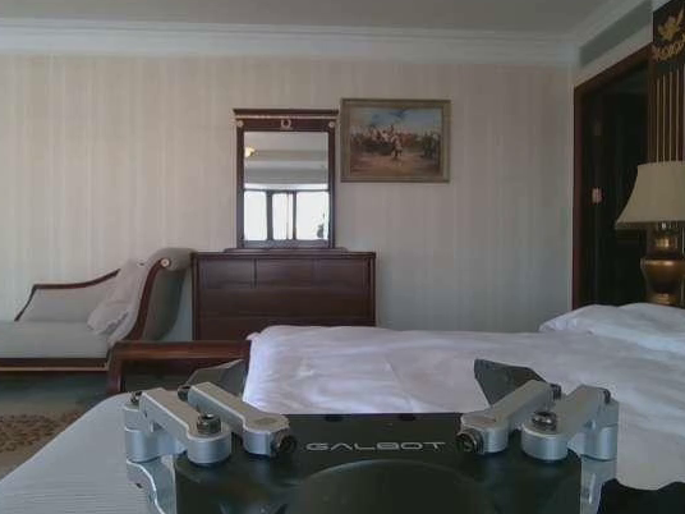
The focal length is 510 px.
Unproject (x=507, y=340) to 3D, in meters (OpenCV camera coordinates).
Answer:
(0.503, 0.255, 1.541)

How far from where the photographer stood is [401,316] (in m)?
3.746

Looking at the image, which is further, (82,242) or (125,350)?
(82,242)

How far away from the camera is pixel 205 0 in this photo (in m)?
3.229

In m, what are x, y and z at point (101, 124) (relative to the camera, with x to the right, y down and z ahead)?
(-1.711, -0.940, 3.527)

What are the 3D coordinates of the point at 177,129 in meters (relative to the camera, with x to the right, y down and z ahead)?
(-1.186, -0.911, 3.577)

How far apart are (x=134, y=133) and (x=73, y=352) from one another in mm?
1593

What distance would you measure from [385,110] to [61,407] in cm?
283.6

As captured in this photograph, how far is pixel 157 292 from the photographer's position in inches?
116.22

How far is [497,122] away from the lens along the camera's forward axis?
12.430ft

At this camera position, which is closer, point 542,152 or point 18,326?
point 18,326

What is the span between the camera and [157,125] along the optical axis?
3564 mm

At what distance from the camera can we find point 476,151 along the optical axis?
3.777 metres

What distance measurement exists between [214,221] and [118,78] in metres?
1.222

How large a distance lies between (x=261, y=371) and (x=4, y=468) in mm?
1523

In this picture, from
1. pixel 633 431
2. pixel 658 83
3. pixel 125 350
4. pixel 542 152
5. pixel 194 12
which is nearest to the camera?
pixel 633 431

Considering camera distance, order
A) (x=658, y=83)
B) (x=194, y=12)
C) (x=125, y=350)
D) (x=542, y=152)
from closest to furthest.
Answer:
(x=125, y=350) < (x=658, y=83) < (x=194, y=12) < (x=542, y=152)

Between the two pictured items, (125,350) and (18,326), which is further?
(18,326)

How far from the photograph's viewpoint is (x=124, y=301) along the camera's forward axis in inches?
118.91

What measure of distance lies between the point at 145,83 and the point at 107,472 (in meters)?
3.187

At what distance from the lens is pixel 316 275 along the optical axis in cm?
319.9

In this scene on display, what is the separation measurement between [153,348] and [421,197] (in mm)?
2523

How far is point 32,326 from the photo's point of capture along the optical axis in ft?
9.991
